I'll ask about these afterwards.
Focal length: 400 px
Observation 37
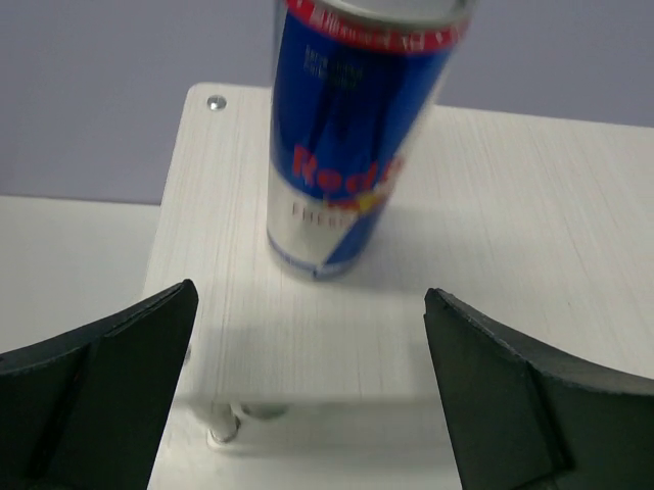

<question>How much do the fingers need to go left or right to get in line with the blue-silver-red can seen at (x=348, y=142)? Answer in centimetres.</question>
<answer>Relative to the jaws, the side-to-side position of the blue-silver-red can seen at (x=348, y=142) is 1.3cm to the right.</answer>
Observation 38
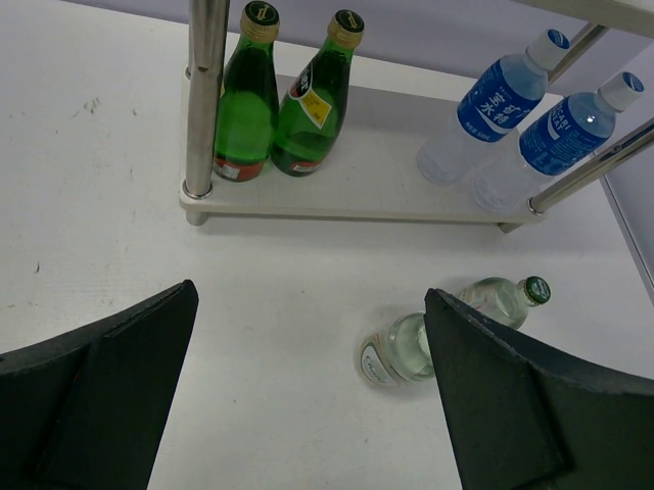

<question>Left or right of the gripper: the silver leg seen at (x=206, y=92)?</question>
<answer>Aligning the TCP with the silver leg seen at (x=206, y=92) requires a shift to the left.</answer>
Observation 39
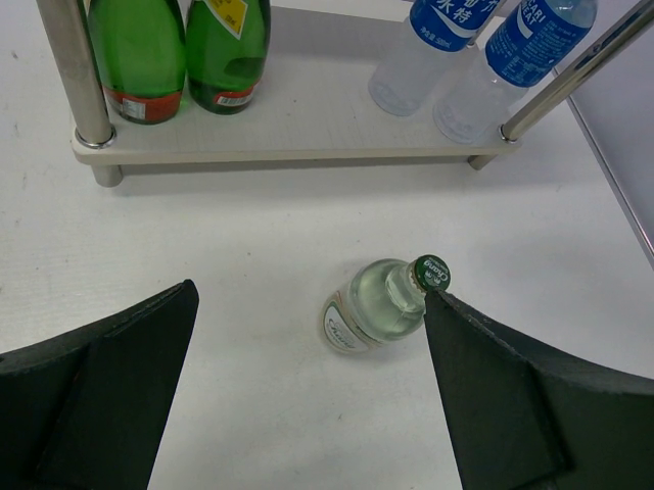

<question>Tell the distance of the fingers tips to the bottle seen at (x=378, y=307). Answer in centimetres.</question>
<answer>The straight-line distance between the gripper tips and the bottle seen at (x=378, y=307) is 15.3cm.</answer>
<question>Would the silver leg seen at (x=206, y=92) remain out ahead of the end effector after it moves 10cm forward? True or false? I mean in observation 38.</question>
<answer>True.</answer>
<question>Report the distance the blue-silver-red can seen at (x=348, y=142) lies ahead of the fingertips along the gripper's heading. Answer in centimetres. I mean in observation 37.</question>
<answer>Only counting the approach direction, the blue-silver-red can seen at (x=348, y=142) is forward of the fingertip plane by 2.2cm.</answer>
